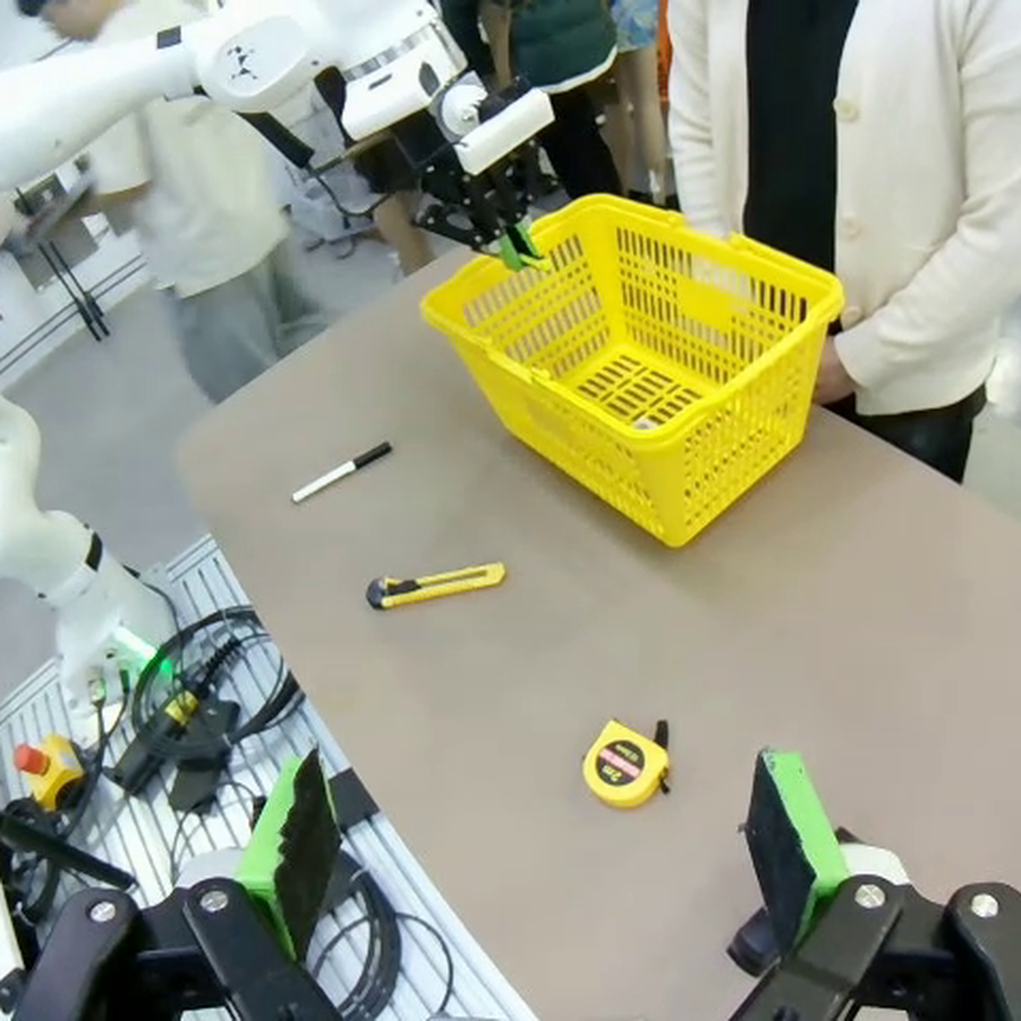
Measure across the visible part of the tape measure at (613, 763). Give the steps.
Real size: about 6.6 cm
Edges: (583, 763), (668, 763)
Size in the image = 668 - 583 = 85 px
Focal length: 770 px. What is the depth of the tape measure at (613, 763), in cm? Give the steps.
Depth = focal length * real size / size in the image = 770 * 6.6 / 85 = 59.8 cm
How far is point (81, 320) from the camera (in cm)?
373.5
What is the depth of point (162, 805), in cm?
84.6
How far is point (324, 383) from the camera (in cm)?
106.0
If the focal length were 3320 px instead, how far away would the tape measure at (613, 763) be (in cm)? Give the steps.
Depth = focal length * real size / size in the image = 3320 * 6.6 / 85 = 257.8 cm
